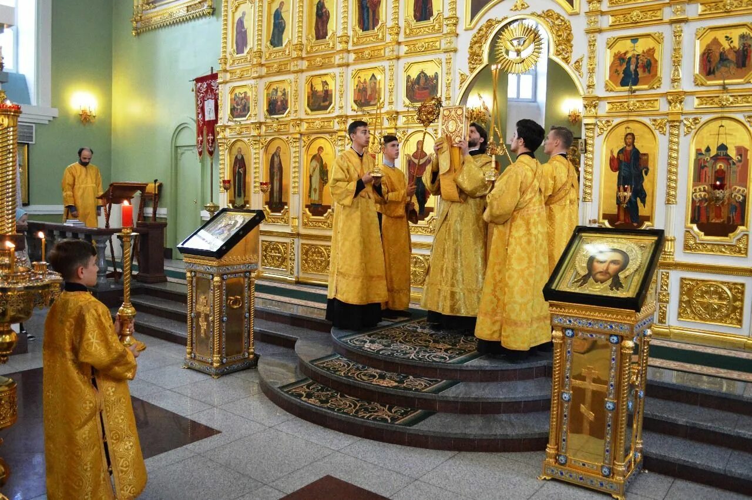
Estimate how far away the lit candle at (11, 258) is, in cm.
275.6
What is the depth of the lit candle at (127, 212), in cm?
315.8
